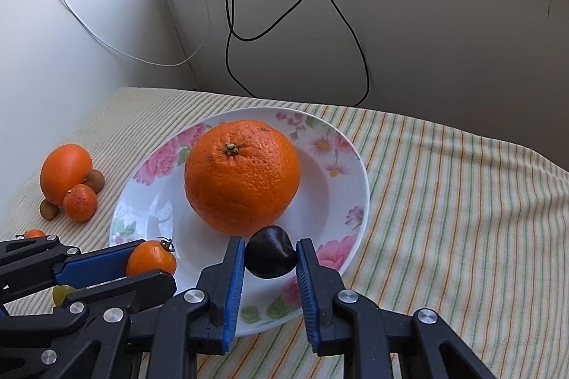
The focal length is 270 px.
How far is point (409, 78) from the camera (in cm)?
36.1
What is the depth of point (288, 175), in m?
0.15
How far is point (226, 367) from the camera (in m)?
0.12
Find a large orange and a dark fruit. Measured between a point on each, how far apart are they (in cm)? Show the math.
Large orange: at (242, 175), depth ≈ 13.8 cm
Dark fruit: at (269, 258), depth ≈ 11.3 cm
Gap in the image plane ≈ 3.9 cm
Depth gap = 13.8 − 11.3 = 2.5 cm
Straight-line distance = √(gap in the image plane² + depth gap²) = √(3.9² + 2.5²) = 4.6 cm
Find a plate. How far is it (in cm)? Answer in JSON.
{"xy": [351, 203], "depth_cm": 14.4}
